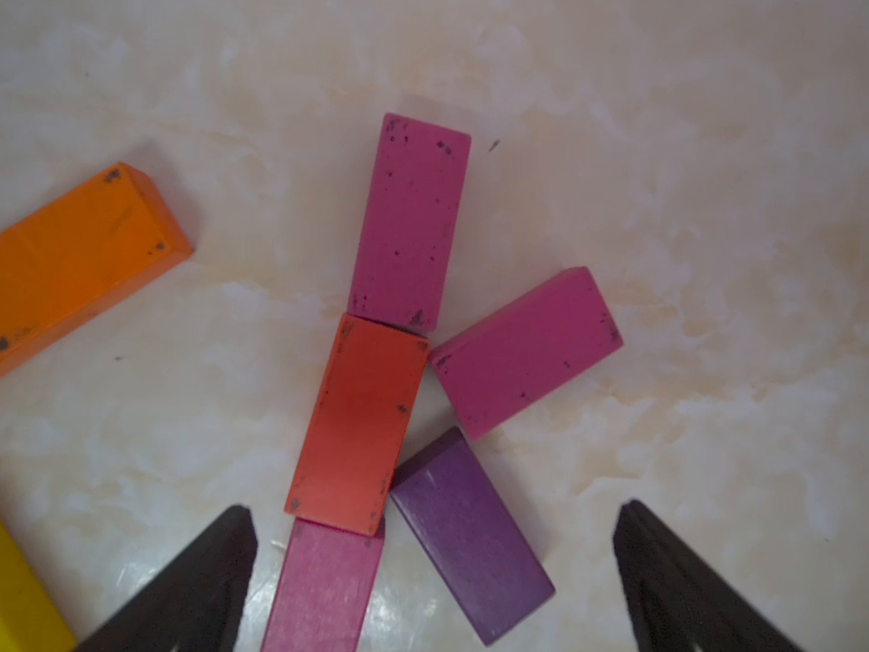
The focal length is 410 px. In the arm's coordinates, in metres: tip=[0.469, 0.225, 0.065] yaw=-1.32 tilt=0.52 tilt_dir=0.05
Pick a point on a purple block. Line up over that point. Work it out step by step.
Purple block: pixel (447, 500)
Spot straight below the gripper: (417, 468)
Gap right in the picture ≈ 0.010 m
Gap up in the picture ≈ -0.010 m
Picture right, in the arm's axes = (cos(yaw), sin(yaw)) = (cos(-1.32), sin(-1.32)) = (0.248, -0.969)
Picture up, in the arm's axes = (-sin(yaw), cos(yaw)) = (0.969, 0.248)
Move = gap right × picture right + gap up × picture up = 0.010 × (0.248, -0.969) + (-0.010) × (0.969, 0.248) = (-0.007, -0.012) m
Goal = tip + move = (0.469, 0.225) + (-0.007, -0.012) = (0.462, 0.213) m
Distance to move = √((-0.007)² + (-0.012)²) = 0.014 m
Already lined up (within 0.02 m)? 0.014 < 0.02, so yes
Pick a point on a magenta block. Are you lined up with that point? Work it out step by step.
Magenta block: pixel (423, 152)
Spot straight below the gripper: (417, 468)
Gap right in the picture ≈ 0.001 m
Gap up in the picture ≈ 0.094 m
Picture right, in the arm's axes = (cos(yaw), sin(yaw)) = (cos(-1.32), sin(-1.32)) = (0.248, -0.969)
Picture up, in the arm's axes = (-sin(yaw), cos(yaw)) = (0.969, 0.248)
Move = gap right × picture right + gap up × picture up = 0.001 × (0.248, -0.969) + 0.094 × (0.969, 0.248) = (0.091, 0.022) m
Goal = tip + move = (0.469, 0.225) + (0.091, 0.022) = (0.560, 0.247) m
Distance to move = √(0.091² + 0.022²) = 0.094 m
Lined up (within 0.02 m)? 0.094 ≥ 0.02, so no
